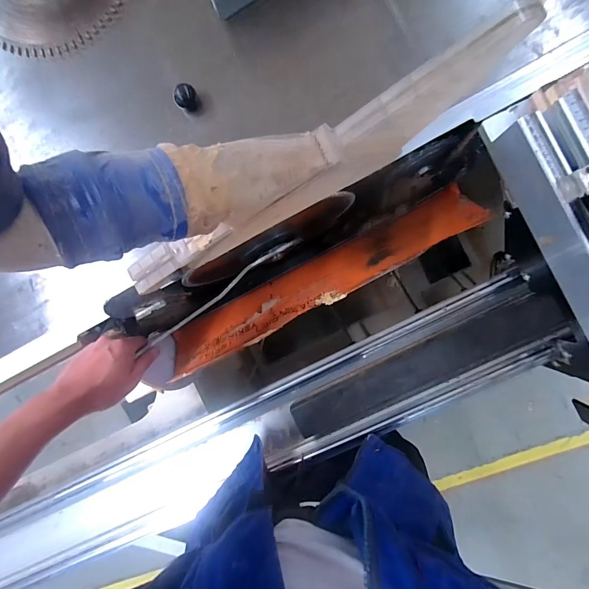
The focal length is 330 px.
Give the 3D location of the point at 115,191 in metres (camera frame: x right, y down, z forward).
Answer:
(-0.090, -0.052, 0.169)

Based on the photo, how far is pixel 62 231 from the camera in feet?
0.522

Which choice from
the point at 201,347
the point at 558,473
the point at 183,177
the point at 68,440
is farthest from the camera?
the point at 68,440

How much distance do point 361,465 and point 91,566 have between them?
0.709m

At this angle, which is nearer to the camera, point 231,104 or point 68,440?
point 231,104

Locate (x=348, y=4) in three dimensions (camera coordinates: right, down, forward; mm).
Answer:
(73, -390, 450)

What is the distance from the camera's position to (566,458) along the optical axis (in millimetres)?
1098

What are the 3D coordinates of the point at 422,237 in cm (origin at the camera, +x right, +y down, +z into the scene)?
(22.0, -9.7, 57.4)

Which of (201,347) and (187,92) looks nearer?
(187,92)

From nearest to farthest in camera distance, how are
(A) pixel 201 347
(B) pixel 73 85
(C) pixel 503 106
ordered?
1. (C) pixel 503 106
2. (B) pixel 73 85
3. (A) pixel 201 347

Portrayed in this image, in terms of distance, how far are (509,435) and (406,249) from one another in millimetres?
980

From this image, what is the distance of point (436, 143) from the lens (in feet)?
1.449

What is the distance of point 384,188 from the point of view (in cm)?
72.7

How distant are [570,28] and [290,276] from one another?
522mm

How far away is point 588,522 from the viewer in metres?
1.086

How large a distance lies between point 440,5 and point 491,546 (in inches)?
63.27

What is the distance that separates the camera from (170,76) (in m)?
0.456

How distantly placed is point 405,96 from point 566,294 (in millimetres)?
336

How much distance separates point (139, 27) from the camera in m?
0.463

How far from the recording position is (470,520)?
1.260 metres

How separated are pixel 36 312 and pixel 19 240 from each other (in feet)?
1.516

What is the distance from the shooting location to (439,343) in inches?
20.58

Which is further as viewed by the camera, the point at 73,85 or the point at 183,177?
the point at 73,85
